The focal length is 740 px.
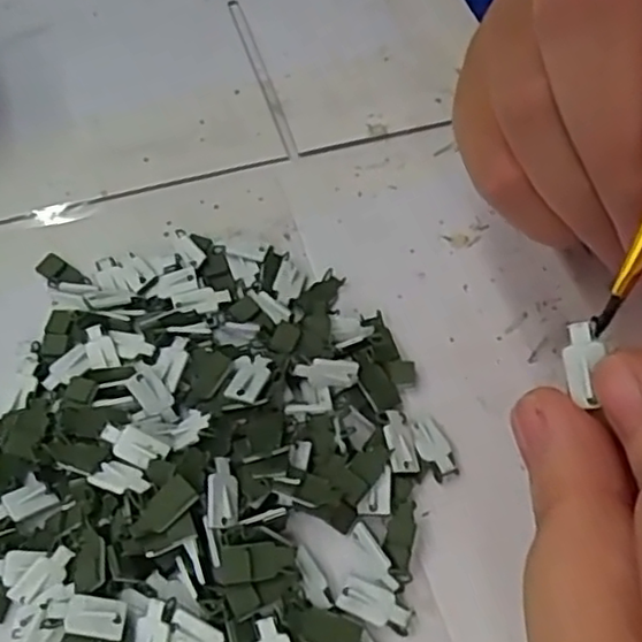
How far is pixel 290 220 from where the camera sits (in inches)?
8.03

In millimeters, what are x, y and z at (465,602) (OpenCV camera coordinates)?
(28, 56, 148)

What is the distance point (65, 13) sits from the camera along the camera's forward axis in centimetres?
25.4

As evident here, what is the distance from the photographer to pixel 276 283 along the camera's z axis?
187 millimetres

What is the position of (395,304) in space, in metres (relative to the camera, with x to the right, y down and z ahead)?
(0.019, -0.004, 0.189)

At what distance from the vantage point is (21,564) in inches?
5.65

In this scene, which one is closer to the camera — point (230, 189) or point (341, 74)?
point (230, 189)

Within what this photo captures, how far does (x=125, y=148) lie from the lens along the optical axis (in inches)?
8.51

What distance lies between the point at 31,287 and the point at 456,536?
0.121m

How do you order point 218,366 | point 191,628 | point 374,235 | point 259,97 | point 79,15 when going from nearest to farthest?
point 191,628
point 218,366
point 374,235
point 259,97
point 79,15

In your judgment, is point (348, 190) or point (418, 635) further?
point (348, 190)

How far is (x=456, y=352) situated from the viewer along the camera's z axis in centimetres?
18.1

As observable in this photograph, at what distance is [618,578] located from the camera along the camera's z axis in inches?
3.88

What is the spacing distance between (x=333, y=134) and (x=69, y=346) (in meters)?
0.099

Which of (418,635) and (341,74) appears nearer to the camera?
(418,635)

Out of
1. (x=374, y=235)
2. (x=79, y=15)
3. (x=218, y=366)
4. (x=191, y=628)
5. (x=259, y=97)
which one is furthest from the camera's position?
(x=79, y=15)

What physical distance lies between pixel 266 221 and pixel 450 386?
6.8 centimetres

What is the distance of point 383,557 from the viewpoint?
146mm

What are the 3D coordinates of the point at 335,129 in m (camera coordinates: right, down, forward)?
(0.004, -0.057, 0.222)

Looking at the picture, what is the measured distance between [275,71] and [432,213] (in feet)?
0.246

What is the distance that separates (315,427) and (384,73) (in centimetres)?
12.8

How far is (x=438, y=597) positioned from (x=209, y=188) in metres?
0.125

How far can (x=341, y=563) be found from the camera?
0.151m
